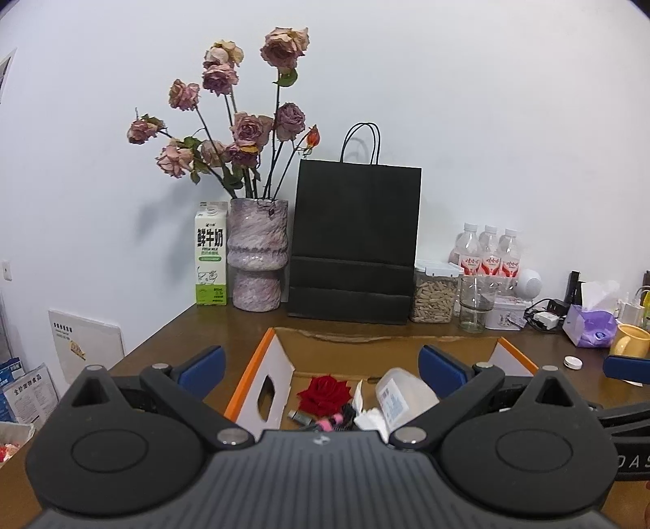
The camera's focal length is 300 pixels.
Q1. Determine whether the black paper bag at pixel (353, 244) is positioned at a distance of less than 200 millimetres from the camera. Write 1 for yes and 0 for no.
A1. 0

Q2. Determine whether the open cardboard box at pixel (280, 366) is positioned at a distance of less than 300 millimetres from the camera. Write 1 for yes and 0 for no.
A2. 0

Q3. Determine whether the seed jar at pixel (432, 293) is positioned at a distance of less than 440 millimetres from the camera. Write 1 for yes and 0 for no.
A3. 0

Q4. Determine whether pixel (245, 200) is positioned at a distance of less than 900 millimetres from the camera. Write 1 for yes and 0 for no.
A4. 1

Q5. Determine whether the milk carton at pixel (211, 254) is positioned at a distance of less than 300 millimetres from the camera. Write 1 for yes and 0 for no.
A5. 0

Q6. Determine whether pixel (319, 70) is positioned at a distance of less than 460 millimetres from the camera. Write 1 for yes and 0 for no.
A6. 0

